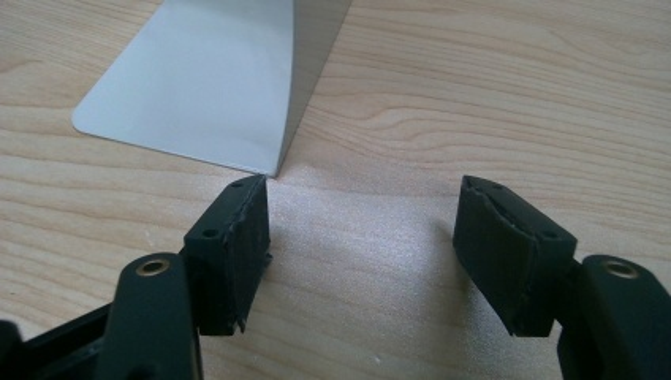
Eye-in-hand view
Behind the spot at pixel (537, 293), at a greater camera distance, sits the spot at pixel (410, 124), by 64 mm.
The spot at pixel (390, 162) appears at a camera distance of 123 mm.
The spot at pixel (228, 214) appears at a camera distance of 72 mm.
